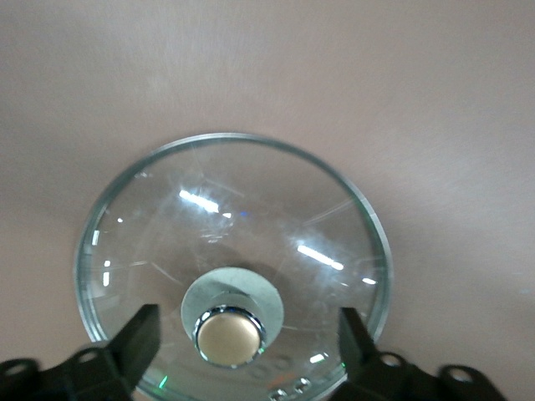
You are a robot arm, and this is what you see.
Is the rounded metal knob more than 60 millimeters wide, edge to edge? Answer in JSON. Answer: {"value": false}
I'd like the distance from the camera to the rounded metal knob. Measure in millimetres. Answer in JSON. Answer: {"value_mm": 189}
